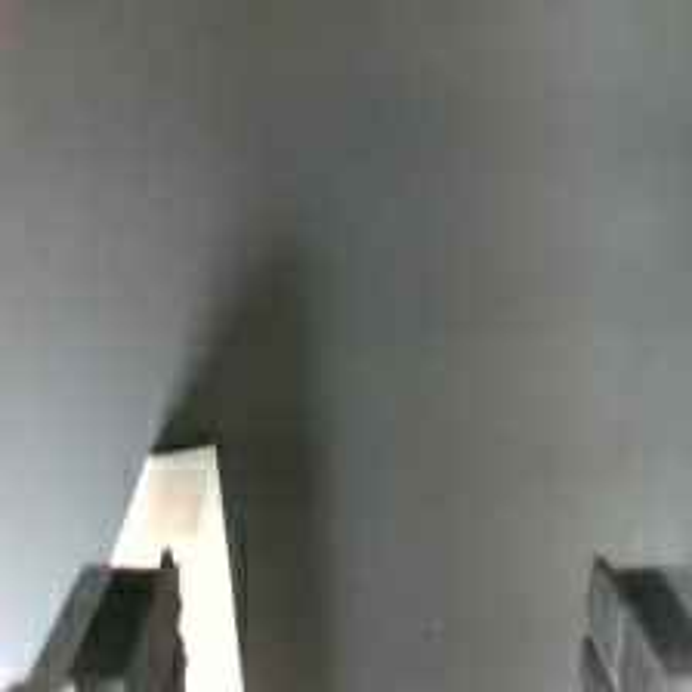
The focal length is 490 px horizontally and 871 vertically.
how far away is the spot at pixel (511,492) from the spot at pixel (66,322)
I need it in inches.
About 6in, straight-line.
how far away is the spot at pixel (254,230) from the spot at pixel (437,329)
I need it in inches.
About 2in, straight-line.
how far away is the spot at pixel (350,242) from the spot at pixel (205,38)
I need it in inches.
About 2in, straight-line.
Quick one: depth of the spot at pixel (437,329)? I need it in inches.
I'd say 6in.
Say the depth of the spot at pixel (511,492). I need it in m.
Maybe 0.16m.
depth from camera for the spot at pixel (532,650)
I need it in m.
Its depth is about 0.17m.
